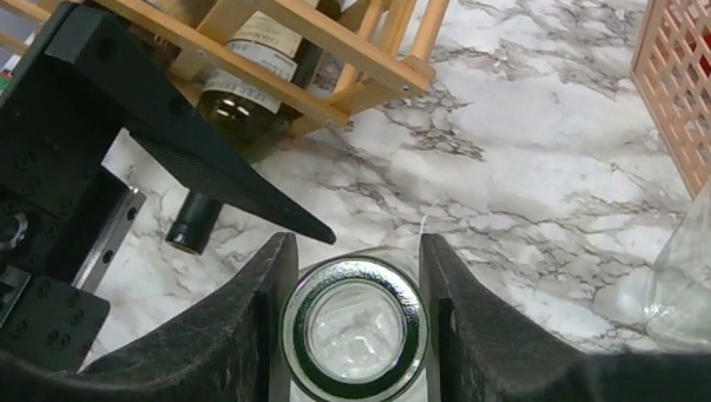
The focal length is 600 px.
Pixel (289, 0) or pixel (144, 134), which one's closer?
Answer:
Pixel (144, 134).
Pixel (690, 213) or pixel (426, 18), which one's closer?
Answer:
Pixel (690, 213).
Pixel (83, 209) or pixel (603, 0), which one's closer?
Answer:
Pixel (83, 209).
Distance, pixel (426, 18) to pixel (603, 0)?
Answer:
Approx. 246 millimetres.
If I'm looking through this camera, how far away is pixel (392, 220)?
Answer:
Approx. 502 millimetres.
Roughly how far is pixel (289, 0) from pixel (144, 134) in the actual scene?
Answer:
Approx. 144 millimetres.
